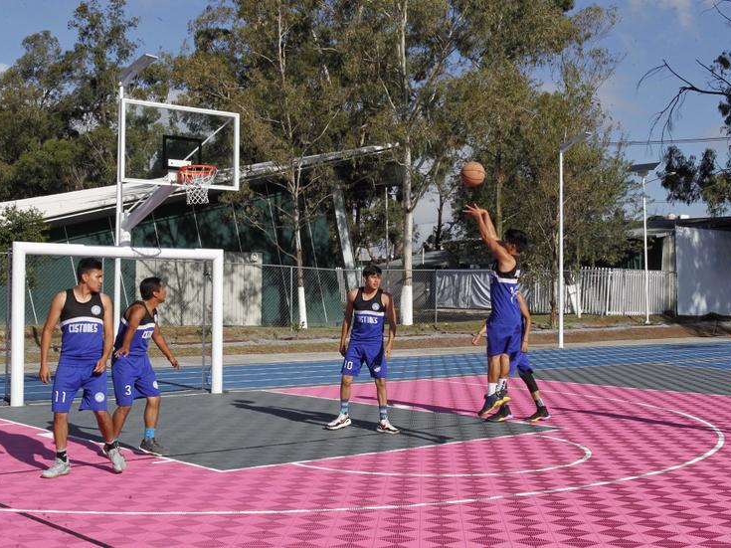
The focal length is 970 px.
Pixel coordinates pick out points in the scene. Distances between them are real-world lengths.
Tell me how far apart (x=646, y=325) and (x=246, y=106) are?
20.6 meters

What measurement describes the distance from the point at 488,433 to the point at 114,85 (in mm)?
52171

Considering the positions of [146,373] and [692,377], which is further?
[692,377]

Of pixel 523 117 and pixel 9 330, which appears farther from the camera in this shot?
pixel 523 117

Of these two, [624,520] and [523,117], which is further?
[523,117]

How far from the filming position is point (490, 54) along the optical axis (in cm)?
3861

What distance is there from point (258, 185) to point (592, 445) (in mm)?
28855

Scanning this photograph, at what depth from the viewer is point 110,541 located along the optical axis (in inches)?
269

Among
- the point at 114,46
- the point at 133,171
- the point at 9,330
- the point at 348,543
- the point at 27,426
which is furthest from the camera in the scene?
the point at 114,46

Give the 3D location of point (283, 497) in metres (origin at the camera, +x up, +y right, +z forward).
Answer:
(-1.96, -0.71, 8.44)

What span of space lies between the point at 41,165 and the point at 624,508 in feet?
184

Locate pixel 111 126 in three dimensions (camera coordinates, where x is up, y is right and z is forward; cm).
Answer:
(919, -1583, 6041)

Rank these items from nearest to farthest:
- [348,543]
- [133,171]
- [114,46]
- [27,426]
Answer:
[348,543] < [27,426] < [133,171] < [114,46]

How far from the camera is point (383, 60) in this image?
127 ft

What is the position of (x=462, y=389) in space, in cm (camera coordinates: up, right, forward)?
(-217, 184, 1815)

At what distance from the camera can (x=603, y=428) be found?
12.9 meters

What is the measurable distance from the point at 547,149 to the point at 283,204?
11.6 metres

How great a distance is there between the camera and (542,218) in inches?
1604

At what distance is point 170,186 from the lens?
2514 centimetres

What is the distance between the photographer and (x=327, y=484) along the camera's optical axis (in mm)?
9043

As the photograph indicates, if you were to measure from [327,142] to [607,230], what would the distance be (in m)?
16.1

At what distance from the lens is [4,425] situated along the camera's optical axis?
502 inches

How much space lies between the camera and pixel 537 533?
7203 mm
